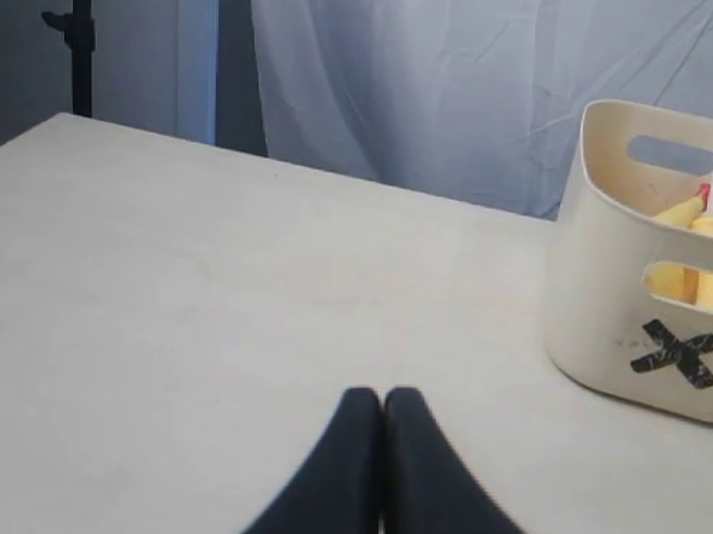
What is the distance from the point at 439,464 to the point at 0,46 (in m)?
1.224

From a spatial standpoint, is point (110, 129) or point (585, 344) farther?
point (110, 129)

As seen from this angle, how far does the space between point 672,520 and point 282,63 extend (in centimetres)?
74.5

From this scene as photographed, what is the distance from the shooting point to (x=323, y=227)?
62.7 centimetres

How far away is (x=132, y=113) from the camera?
1.148 meters

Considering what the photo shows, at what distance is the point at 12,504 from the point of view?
1.168ft

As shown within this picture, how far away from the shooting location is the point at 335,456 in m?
0.092

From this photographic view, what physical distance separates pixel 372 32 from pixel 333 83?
11.8cm

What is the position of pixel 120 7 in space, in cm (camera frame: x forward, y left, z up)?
(104.4, 34.5, 38.1)

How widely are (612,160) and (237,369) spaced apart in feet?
1.254

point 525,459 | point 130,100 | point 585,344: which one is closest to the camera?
point 525,459

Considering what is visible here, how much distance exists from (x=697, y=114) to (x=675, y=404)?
40.8cm

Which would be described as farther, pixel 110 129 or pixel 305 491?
pixel 110 129

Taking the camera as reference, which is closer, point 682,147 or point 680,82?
point 682,147

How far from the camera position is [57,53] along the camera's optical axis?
3.532 feet

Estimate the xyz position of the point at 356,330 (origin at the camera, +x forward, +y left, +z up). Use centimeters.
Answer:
(50.9, 0.0, -4.6)

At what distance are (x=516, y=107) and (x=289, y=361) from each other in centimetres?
47.6

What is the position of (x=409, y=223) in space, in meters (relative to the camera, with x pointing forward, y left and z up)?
(0.658, -0.050, 0.041)

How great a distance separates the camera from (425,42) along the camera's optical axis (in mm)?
809

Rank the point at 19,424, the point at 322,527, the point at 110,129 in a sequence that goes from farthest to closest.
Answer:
the point at 110,129, the point at 19,424, the point at 322,527

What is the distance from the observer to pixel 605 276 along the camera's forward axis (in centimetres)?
44.1

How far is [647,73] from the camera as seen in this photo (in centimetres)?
74.3

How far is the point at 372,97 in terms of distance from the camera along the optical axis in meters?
0.898
